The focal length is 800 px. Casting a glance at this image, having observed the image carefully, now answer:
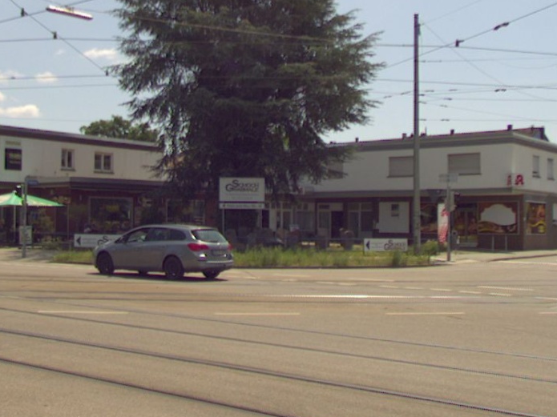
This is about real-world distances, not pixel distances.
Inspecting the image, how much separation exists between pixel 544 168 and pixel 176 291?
44.6m

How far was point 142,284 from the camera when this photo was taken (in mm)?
17033

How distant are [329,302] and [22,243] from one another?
92.0ft

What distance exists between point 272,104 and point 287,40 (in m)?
3.35

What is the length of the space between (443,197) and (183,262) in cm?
2877

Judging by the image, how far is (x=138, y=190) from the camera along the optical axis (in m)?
49.6

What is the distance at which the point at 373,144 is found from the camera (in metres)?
55.8

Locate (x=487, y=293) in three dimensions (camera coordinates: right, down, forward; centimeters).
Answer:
(415, 165, 1683)

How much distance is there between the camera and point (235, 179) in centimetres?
4213

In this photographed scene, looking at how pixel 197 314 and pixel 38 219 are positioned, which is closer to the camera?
pixel 197 314

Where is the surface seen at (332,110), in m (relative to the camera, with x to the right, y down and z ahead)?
(2.66, -4.78, 40.89)

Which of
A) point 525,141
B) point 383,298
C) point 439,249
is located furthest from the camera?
point 525,141

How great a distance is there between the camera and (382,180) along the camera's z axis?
55332 millimetres

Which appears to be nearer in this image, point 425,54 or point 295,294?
point 295,294

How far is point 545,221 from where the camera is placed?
55.5 meters

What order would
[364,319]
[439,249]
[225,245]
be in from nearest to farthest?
[364,319] < [225,245] < [439,249]

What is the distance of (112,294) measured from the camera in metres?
14.5

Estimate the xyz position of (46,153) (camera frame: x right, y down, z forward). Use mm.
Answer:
(-14421, -3335, 48243)

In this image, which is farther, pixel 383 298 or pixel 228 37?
pixel 228 37

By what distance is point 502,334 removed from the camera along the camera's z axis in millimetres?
10566

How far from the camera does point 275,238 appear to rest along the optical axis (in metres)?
37.6

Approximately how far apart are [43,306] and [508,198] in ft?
145

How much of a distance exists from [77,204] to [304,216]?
22.4 m
